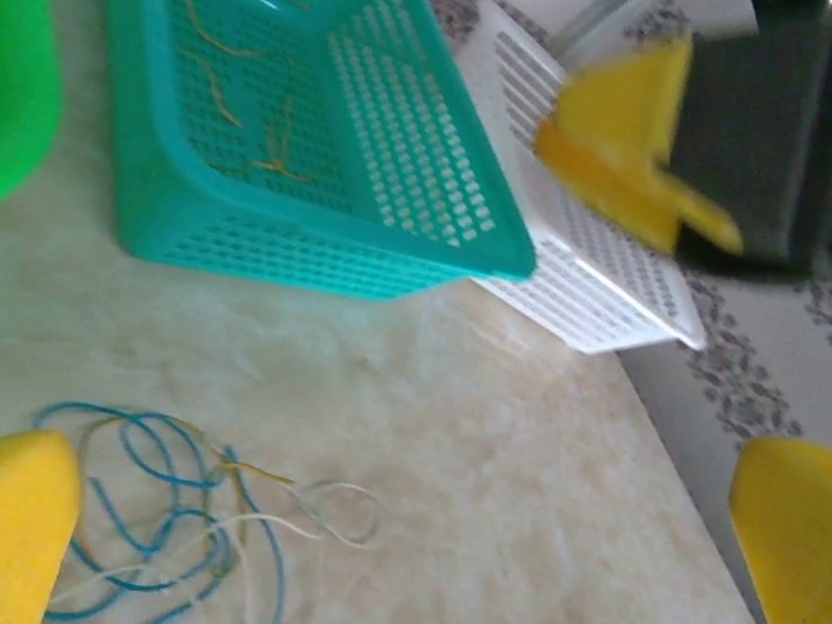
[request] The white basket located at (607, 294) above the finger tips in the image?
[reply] yes
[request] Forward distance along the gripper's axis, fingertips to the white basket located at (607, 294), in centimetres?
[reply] 36.7 centimetres
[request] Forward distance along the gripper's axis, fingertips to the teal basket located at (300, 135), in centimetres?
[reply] 40.6 centimetres
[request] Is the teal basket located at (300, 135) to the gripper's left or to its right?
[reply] left
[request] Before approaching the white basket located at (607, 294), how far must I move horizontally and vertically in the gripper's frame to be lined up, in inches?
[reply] 6.2 inches to the right, 7.8 inches down
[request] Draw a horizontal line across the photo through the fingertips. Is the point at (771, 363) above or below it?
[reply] above
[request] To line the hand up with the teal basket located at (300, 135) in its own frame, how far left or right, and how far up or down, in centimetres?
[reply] 7.8 centimetres to the left, 8.2 centimetres down
